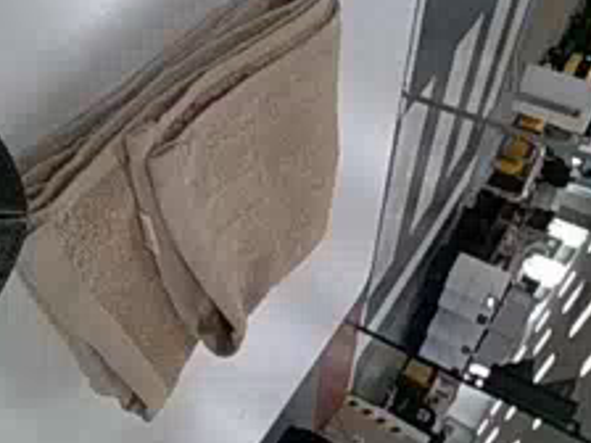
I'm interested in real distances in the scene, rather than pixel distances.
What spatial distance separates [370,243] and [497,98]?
668.4 centimetres

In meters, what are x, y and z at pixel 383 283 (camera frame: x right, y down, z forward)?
(0.861, 0.623, 5.928)

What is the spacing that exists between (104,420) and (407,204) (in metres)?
4.984

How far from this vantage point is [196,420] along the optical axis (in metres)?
0.541

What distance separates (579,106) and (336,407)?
4.591m

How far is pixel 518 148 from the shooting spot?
28.471ft

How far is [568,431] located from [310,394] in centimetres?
212.4

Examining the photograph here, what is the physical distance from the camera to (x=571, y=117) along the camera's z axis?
7.364m

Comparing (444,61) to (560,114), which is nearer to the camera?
(444,61)

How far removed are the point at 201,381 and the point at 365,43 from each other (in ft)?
1.077

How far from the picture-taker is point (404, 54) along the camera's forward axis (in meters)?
0.591

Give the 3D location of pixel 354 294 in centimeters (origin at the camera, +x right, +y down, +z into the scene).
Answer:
(8.3, 10.6, 85.9)

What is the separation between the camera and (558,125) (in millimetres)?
7539

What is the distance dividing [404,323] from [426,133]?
433.3 centimetres

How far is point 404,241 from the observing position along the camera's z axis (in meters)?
5.903

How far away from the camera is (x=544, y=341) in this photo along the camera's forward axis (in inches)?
402.45

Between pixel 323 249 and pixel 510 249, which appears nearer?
pixel 323 249

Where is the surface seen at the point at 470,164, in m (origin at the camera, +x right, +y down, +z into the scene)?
(2.165, -0.715, 7.534)

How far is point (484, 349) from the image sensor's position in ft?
32.534

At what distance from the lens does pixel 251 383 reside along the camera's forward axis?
2.069ft

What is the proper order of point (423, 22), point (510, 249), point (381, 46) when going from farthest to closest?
point (510, 249), point (423, 22), point (381, 46)

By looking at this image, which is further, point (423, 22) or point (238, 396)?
point (423, 22)

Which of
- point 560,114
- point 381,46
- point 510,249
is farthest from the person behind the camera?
point 510,249
